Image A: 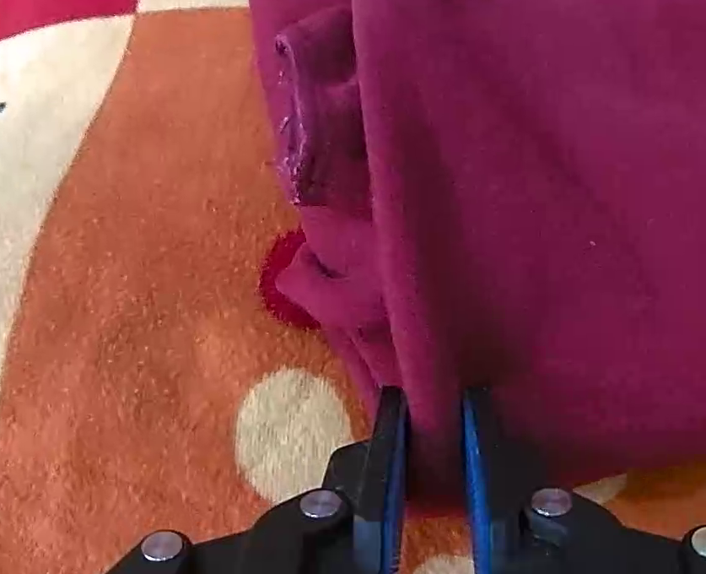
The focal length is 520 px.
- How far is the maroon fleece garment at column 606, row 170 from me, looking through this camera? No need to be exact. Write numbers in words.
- fourteen centimetres
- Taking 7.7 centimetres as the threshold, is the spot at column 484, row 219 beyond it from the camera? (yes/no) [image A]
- yes
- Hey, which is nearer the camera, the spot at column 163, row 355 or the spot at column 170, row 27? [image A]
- the spot at column 163, row 355
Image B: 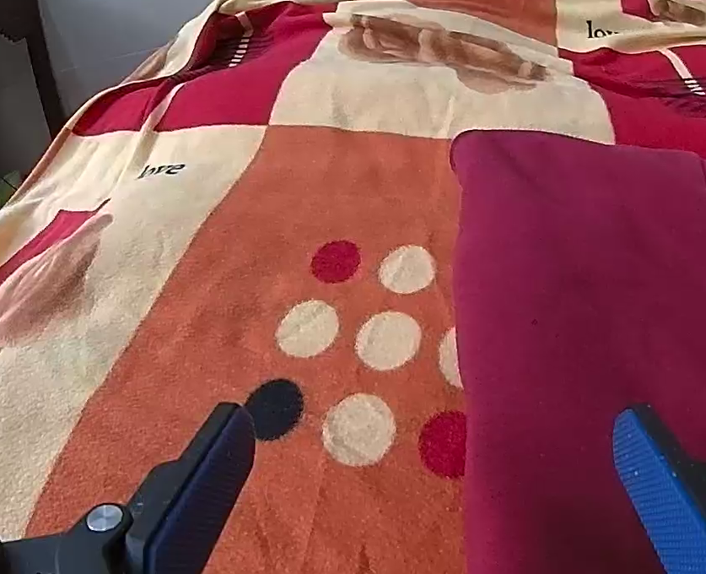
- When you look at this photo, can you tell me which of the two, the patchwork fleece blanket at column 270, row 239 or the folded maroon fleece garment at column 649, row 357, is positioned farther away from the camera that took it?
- the patchwork fleece blanket
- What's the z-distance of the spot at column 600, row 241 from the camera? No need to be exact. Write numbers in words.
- nineteen centimetres
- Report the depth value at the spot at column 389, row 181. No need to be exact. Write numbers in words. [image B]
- thirty-four centimetres
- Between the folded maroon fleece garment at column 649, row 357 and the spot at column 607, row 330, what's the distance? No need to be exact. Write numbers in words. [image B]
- two centimetres
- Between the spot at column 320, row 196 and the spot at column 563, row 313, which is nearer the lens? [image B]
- the spot at column 563, row 313
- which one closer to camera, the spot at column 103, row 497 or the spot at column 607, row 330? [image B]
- the spot at column 607, row 330
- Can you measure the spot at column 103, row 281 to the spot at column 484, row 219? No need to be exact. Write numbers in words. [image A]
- eleven centimetres
